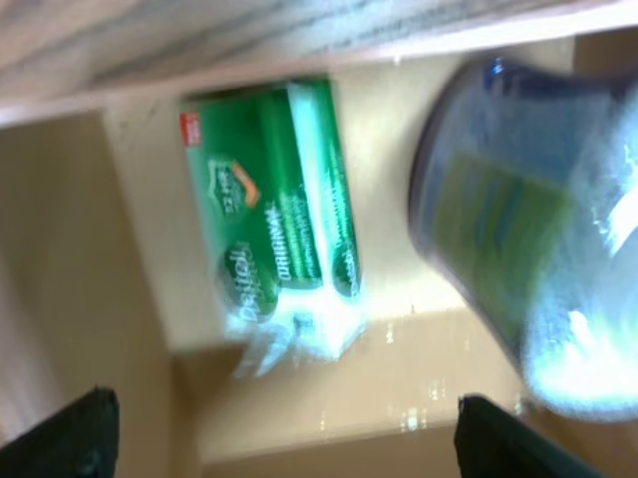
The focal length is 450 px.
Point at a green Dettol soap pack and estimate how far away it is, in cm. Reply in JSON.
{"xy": [260, 138], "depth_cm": 14.5}
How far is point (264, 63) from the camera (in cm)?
16.9
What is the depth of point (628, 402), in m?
0.101
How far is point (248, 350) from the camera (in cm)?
21.5
